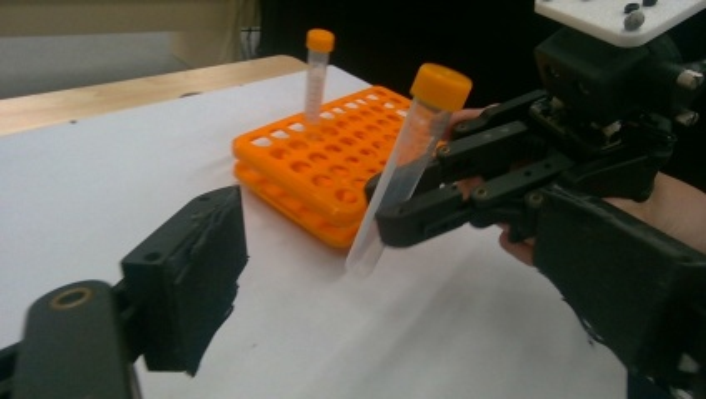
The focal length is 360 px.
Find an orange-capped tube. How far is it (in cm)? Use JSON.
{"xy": [320, 37], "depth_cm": 28.9}
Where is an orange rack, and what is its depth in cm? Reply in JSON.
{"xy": [307, 165], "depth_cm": 29.2}
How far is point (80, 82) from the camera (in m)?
1.633
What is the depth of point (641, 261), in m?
0.064
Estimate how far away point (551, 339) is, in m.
0.274
